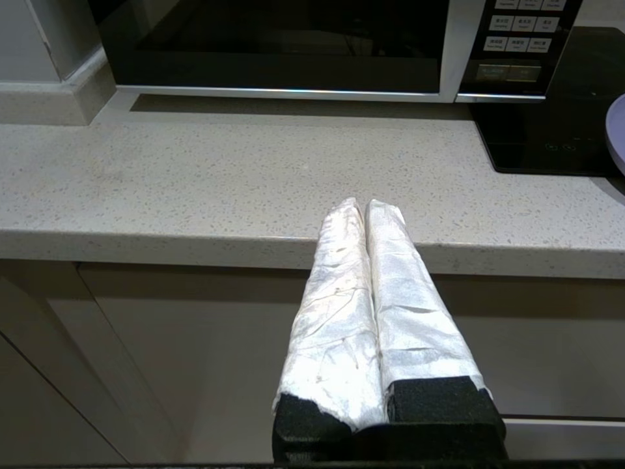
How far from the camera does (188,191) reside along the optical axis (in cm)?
39.2

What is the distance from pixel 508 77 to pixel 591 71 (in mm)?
222

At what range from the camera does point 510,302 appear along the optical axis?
0.419m

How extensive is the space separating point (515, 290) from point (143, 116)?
0.444 m

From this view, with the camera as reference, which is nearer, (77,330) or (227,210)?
(227,210)

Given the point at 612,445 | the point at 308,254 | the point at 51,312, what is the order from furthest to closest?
1. the point at 612,445
2. the point at 51,312
3. the point at 308,254

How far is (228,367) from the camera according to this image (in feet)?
1.768

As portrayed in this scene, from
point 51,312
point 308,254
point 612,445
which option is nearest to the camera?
point 308,254

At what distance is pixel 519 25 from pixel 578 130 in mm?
141

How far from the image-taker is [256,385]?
57.0 centimetres

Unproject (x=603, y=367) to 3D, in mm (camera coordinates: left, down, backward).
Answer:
(-351, 161, -496)

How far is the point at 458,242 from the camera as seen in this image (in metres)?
0.346

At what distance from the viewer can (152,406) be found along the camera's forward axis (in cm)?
64.9

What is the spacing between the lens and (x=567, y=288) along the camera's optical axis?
1.306ft

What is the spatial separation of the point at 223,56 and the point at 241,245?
0.707 feet

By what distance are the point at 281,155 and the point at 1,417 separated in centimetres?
39.2

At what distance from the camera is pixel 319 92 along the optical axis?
458 millimetres

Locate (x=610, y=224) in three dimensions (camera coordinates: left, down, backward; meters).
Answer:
(-0.264, -0.009, -0.367)

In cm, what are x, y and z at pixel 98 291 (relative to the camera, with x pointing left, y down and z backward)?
(22.1, 5.9, -43.9)

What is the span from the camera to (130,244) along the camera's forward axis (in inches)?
14.31

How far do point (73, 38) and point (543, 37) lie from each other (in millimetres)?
490

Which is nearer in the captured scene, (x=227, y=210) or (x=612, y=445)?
(x=227, y=210)
